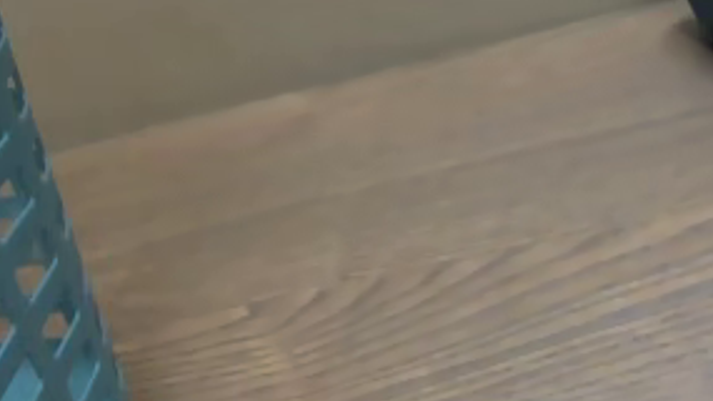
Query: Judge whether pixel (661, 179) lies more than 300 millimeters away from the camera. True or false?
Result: true
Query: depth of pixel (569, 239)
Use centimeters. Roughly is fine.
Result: Depth: 40 centimeters.
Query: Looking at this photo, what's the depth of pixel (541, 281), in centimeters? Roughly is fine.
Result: Approximately 38 centimeters.
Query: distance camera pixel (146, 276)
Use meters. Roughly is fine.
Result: The camera is 0.46 meters from pixel (146, 276).
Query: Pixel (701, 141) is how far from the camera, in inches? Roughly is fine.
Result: The camera is 17 inches from pixel (701, 141).
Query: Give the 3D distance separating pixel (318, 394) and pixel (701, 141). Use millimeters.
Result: My estimate is 247 millimeters.
